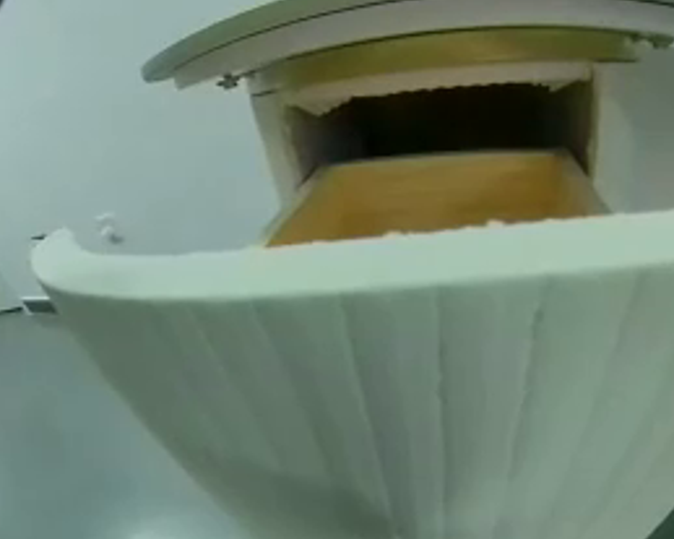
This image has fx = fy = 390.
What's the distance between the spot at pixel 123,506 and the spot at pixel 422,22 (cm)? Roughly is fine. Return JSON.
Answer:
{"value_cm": 116}
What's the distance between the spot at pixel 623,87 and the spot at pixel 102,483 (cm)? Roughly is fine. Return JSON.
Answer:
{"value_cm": 133}
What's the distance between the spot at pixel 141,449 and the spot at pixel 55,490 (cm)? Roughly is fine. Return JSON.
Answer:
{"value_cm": 32}
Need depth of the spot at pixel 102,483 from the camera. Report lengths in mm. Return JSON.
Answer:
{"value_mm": 919}
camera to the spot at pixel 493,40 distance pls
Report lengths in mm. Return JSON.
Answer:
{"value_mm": 247}
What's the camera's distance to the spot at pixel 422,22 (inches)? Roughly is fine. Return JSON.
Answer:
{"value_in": 7}
